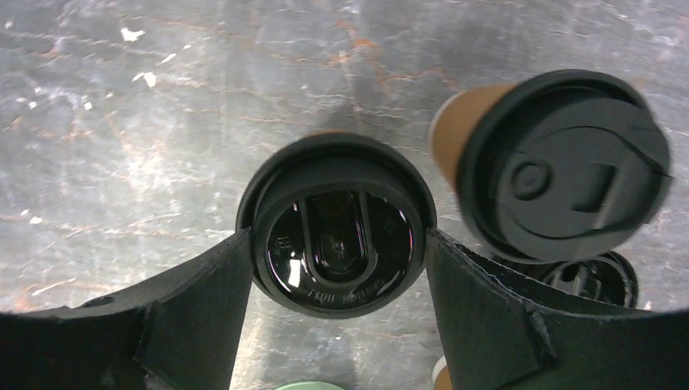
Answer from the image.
How much left-right adjustment before the fingers are lined up with the lid at (563, 176)? [centimeters] Count right as positive.
+9.1
Camera-to-lid at (563, 176) range? [centimeters]
14.1
